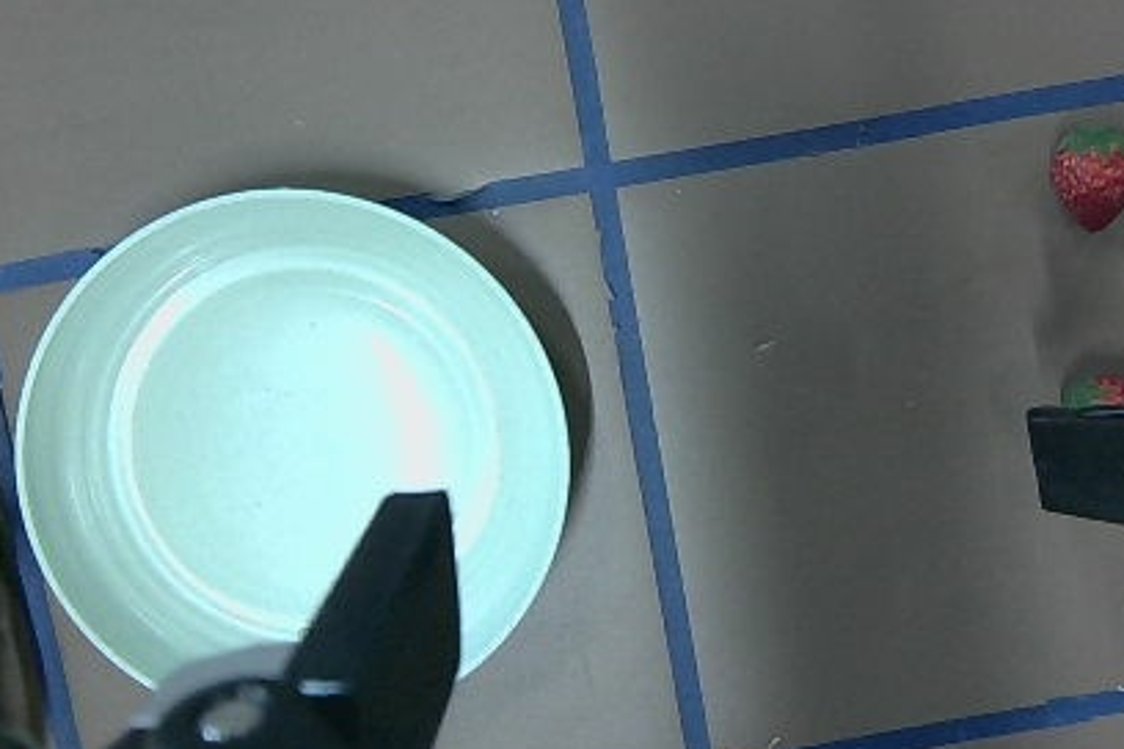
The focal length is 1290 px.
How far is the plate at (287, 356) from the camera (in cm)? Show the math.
Real size ≈ 18.6 cm
Edges: (19, 444), (564, 425)
Size in pixels = sqrt((564 - 19)^2 + (444 - 425)^2) = 545 px
Depth = focal length * real size / size in pixels = 1290 * 18.6 / 545 = 44.0 cm
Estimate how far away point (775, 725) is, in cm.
48.6
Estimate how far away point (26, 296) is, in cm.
46.0
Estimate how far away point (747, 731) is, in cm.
48.6
